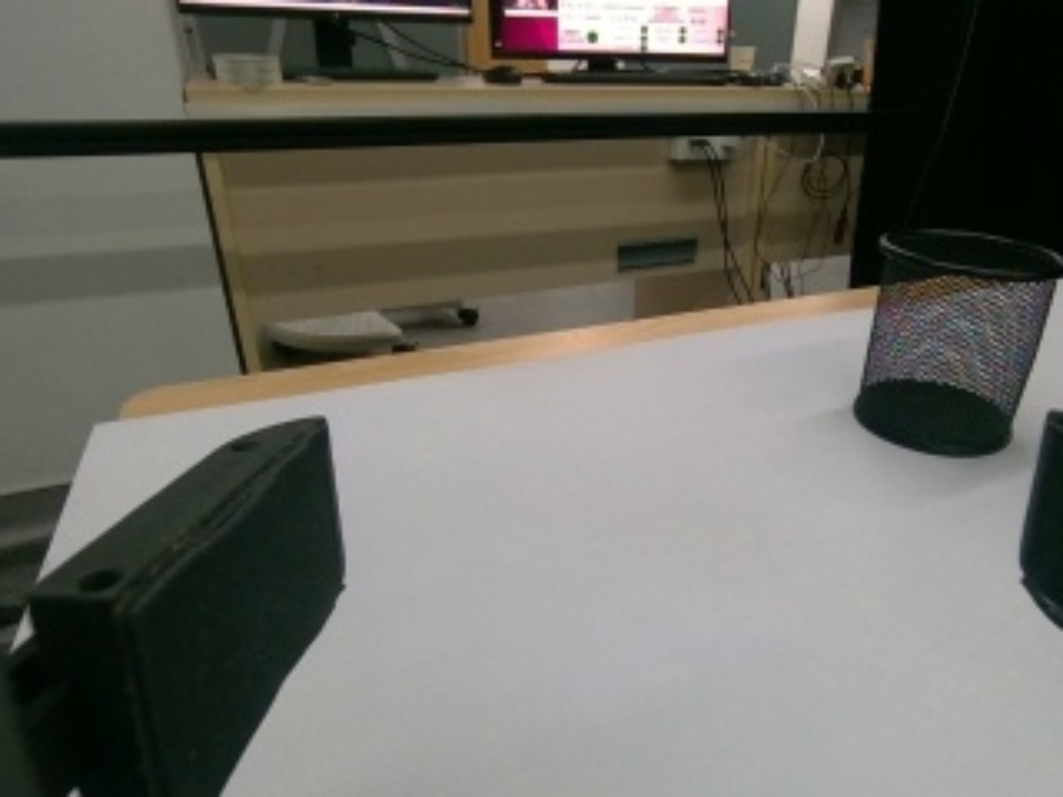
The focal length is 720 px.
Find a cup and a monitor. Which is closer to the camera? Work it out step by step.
Cup: at (968, 280), depth ≈ 32.9 cm
Monitor: at (626, 41), depth ≈ 176.0 cm
Depths: 32.9 < 176.0
Closer: cup
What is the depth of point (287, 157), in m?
1.283
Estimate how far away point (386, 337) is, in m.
1.958
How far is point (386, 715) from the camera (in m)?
0.217
